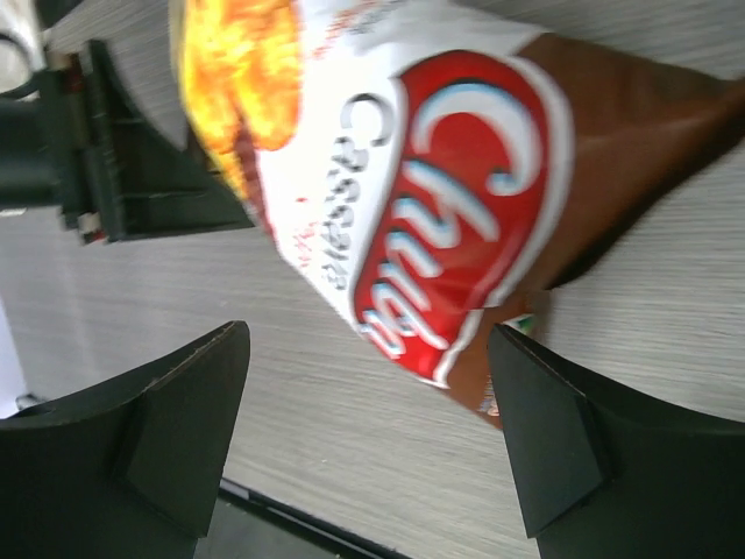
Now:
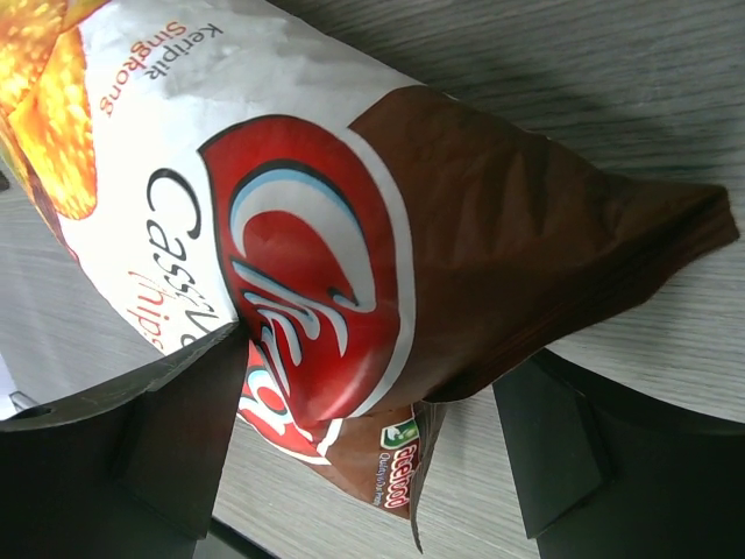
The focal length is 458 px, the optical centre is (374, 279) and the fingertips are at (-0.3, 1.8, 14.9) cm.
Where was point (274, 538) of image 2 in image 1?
[321, 499]
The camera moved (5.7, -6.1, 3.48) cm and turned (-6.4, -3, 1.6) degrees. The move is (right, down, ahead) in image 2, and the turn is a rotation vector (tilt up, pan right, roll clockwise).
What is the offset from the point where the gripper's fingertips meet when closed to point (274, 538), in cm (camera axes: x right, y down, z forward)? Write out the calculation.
Same point in image 1: (321, 499)
Lens distortion: small
Without the rotation = (321, 499) rotated by (6.4, 3, -1.6) degrees = (352, 439)
Shift in y = 439 - 538 = -99 px
Pixels from centre = 439 - 279 = 160 px
Depth = (focal length · move down - pixels from centre · move ahead) / shift = (458 · (-6.1) - 160 · 3.48) / (-99) = (-2793.8 - 556.8) / (-99) = -3350.6 / (-99) = 33.8 cm
Right of the camera ≈ -7.5 cm
Down from the camera ≈ 19.4 cm
Offset = (right, down, depth) - fingertips = (-7.5, 19.4, 33.8) - (-0.3, 1.8, 14.9) = (-7.2, 17.6, 18.9) cm
If I closed now, would that point be between the fingertips? no
